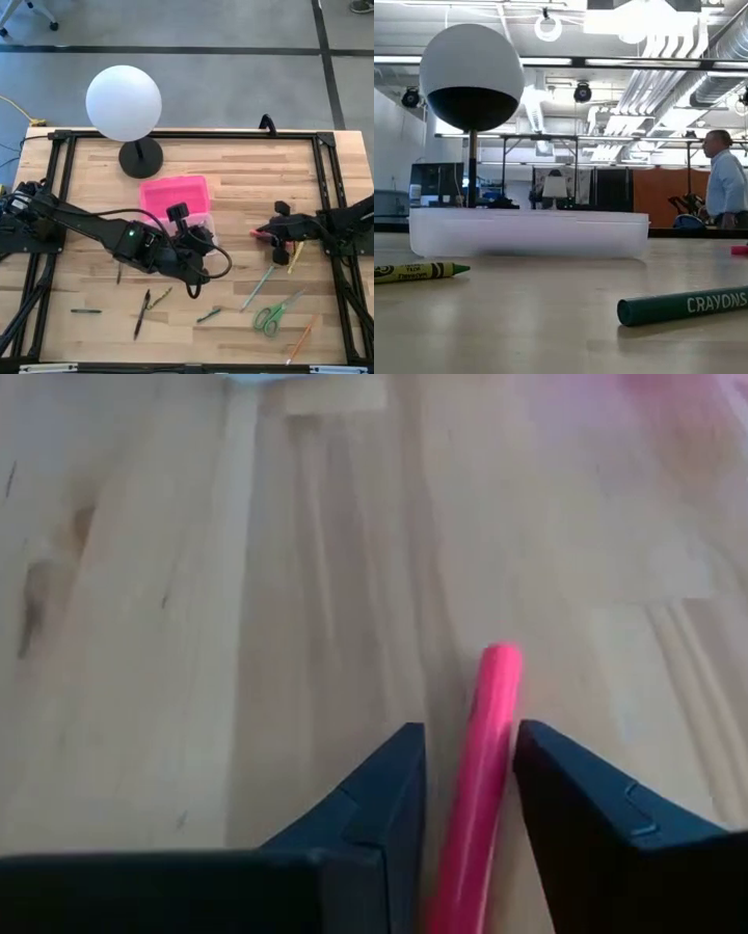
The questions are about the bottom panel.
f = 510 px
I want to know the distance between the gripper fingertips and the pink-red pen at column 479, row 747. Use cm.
0.5
